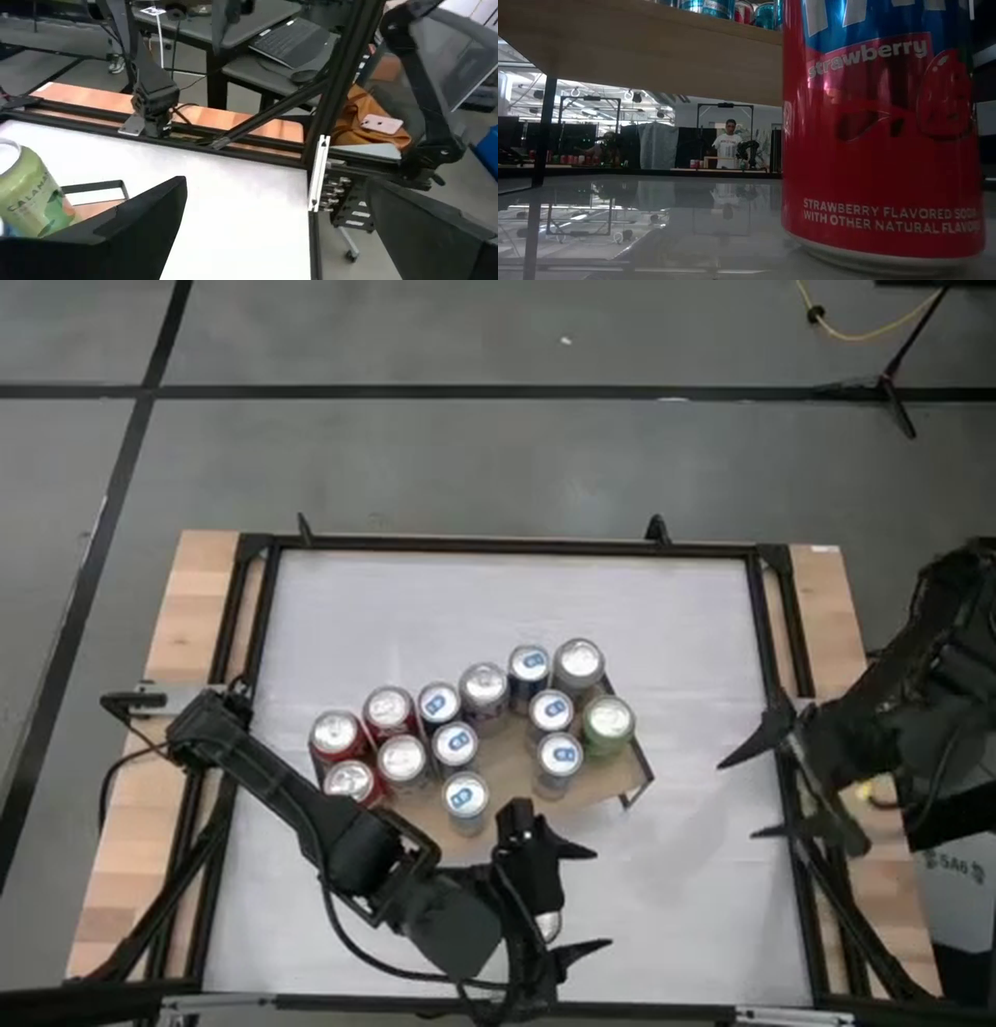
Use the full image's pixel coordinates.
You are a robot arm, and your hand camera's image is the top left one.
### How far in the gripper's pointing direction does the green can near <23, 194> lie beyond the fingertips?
7 cm

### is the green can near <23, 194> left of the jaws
yes

